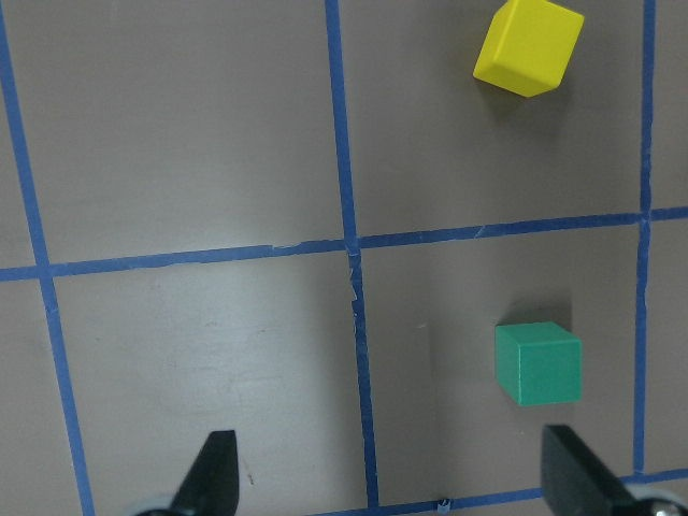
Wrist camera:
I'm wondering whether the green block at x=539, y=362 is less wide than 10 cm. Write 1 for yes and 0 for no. 1
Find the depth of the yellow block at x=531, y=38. 33.1 cm.
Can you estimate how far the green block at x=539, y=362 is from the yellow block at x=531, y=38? 22.7 cm.
